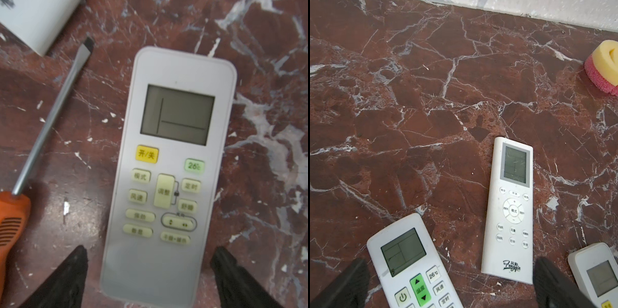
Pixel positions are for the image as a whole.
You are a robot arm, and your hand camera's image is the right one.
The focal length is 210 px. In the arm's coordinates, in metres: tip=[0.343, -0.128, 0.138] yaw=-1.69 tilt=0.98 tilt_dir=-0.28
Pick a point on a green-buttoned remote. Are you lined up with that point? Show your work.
Green-buttoned remote: at (416, 274)
Spot straight below the gripper: (421, 271)
Gap right in the image ≈ -0.005 m
Gap up in the image ≈ -0.003 m
Image right, in the arm's axes = (cos(yaw), sin(yaw)) = (cos(-1.69), sin(-1.69)) = (-0.119, -0.993)
Image up, in the arm's axes = (-sin(yaw), cos(yaw)) = (0.993, -0.119)
Move = gap right · image right + gap up · image up = -0.005 · (-0.119, -0.993) + (-0.003) · (0.993, -0.119) = (-0.002, 0.005) m
New position = tip + move = (0.343, -0.128) + (-0.002, 0.005) = (0.341, -0.123) m
Distance to move = √((-0.002)² + 0.005²) = 0.005 m
Lined up (within 0.02 m)? 0.005 < 0.02, so yes
